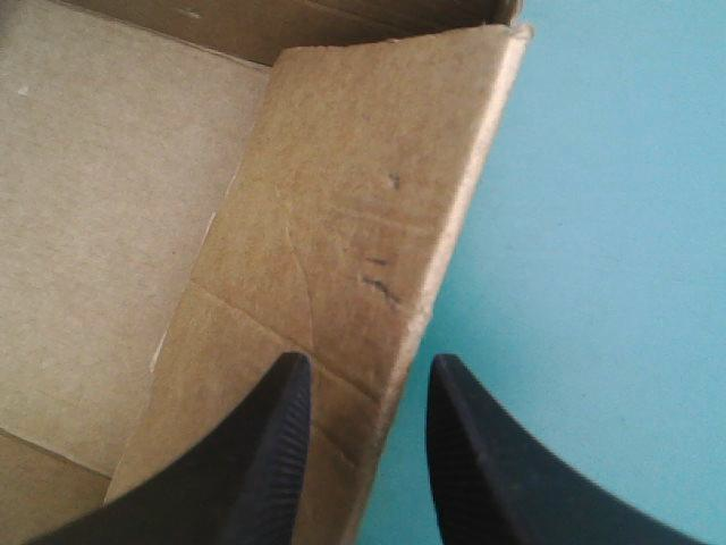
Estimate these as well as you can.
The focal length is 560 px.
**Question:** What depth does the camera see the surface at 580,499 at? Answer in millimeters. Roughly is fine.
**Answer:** I'd estimate 70 millimetres.

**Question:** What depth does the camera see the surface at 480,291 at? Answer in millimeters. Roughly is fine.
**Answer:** I'd estimate 218 millimetres.

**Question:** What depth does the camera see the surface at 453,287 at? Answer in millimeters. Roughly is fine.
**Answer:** I'd estimate 219 millimetres.

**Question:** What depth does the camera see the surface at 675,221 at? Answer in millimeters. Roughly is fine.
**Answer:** I'd estimate 211 millimetres.

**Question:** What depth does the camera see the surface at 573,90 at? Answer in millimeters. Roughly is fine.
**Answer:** I'd estimate 219 millimetres.

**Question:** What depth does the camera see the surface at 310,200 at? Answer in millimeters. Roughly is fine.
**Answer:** I'd estimate 160 millimetres.

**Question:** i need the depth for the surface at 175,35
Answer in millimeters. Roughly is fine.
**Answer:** About 231 millimetres.

